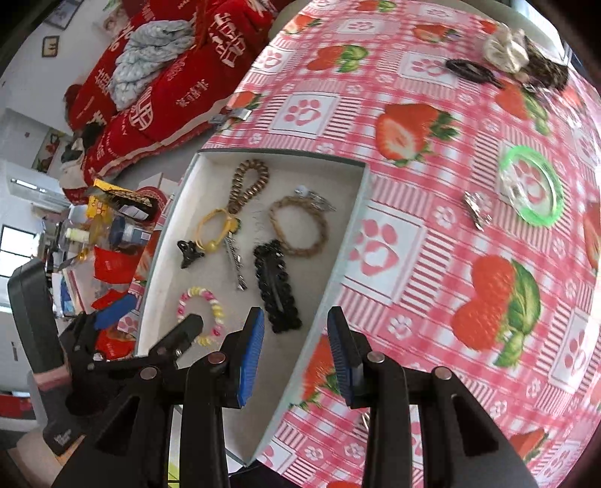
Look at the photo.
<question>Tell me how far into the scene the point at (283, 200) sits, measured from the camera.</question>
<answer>21.0 cm</answer>
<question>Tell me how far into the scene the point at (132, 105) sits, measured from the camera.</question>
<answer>95.4 cm</answer>
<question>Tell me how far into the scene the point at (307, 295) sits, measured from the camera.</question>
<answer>19.0 cm</answer>
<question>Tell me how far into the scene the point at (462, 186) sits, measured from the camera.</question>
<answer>15.1 cm</answer>
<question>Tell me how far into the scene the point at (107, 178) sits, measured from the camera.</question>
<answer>150.3 cm</answer>
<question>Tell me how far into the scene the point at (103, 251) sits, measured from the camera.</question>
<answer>48.3 cm</answer>
